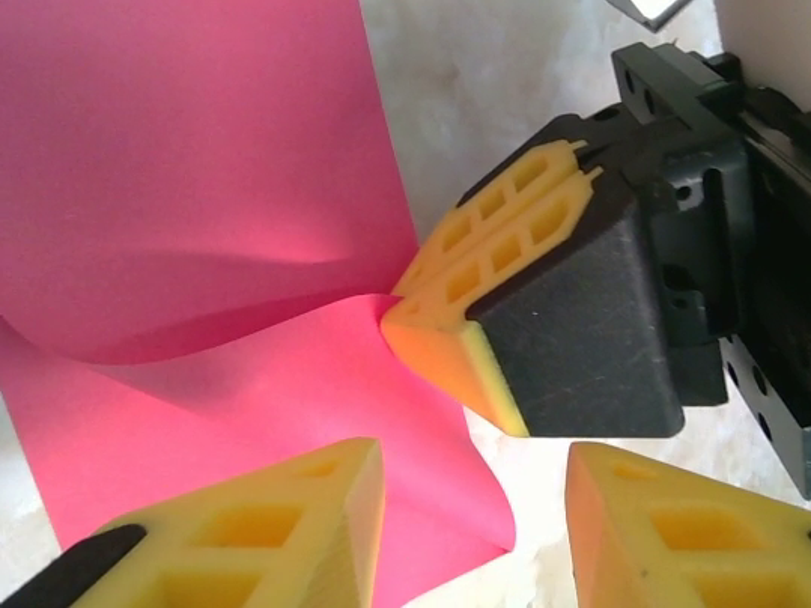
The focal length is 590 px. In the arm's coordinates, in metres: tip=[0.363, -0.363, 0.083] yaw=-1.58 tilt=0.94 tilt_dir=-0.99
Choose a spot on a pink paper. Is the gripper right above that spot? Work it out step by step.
Pink paper: at (118, 438)
Spot straight below the gripper: (263, 400)
Gap right in the picture ~ -0.030 m
Gap up in the picture ~ -0.003 m
Picture right, in the arm's axes = (cos(yaw), sin(yaw)) = (cos(-1.58), sin(-1.58)) = (-0.009, -1.000)
Picture up, in the arm's axes = (-sin(yaw), cos(yaw)) = (1.000, -0.009)
Move = gap right * picture right + gap up * picture up = -0.030 * (-0.009, -1.000) + (-0.003) * (1.000, -0.009) = (-0.003, 0.030) m
Goal = tip + move = (0.363, -0.363) + (-0.003, 0.030) = (0.360, -0.333) m
Distance to move = sqrt((-0.003)**2 + 0.030**2) = 0.030 m
Lined up (within 0.02 m)? 0.030 >= 0.02, so no
